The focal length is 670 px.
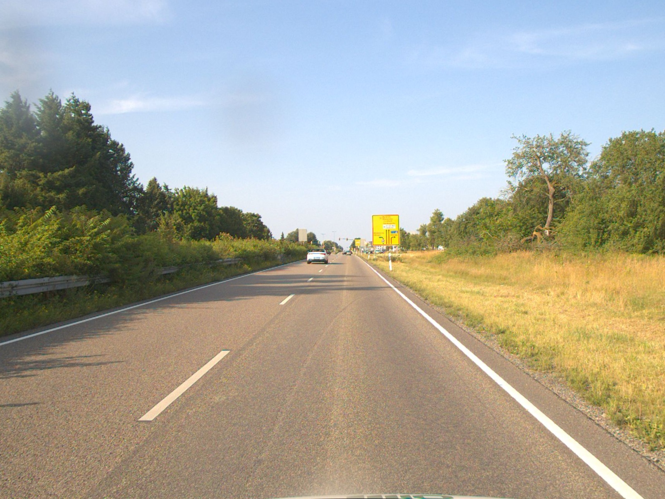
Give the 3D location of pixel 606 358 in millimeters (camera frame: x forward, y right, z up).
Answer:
(9093, 3778, -1429)

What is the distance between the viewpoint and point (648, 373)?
8.03 m

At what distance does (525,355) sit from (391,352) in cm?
197

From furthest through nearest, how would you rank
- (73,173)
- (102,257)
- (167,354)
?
(73,173), (102,257), (167,354)

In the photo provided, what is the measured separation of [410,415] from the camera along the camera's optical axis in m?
6.17

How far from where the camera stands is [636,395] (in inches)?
274

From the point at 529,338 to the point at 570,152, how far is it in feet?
167

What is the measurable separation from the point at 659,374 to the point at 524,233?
55203 millimetres

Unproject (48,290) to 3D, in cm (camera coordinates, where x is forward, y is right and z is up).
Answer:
(1531, -634, -88)

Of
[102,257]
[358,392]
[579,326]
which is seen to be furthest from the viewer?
[102,257]

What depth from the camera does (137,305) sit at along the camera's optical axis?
17467mm

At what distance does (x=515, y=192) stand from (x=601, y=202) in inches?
775

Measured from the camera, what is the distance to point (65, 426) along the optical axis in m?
5.85

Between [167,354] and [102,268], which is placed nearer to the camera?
[167,354]

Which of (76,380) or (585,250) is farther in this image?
(585,250)

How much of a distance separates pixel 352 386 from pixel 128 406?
2365 millimetres

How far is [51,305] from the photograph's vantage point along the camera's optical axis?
48.1ft

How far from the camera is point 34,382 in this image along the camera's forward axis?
306 inches

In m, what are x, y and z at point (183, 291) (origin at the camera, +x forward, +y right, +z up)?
(22.74, -4.99, -1.34)

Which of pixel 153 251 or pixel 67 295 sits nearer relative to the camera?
pixel 67 295

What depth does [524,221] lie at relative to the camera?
60.4 meters

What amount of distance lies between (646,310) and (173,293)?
46.7ft

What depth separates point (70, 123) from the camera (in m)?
67.4
